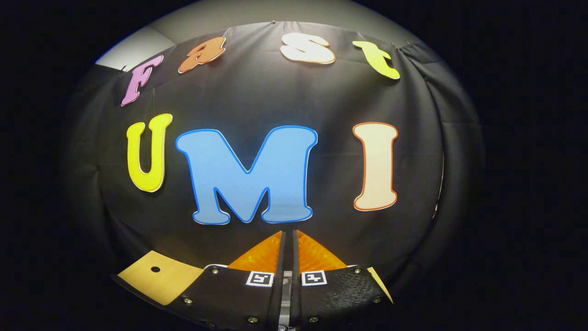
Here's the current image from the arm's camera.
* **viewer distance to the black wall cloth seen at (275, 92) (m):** 0.313
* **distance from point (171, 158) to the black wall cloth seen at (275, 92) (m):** 0.340
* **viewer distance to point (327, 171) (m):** 0.350
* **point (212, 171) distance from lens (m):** 0.315
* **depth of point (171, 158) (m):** 0.302
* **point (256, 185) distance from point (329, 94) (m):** 0.316
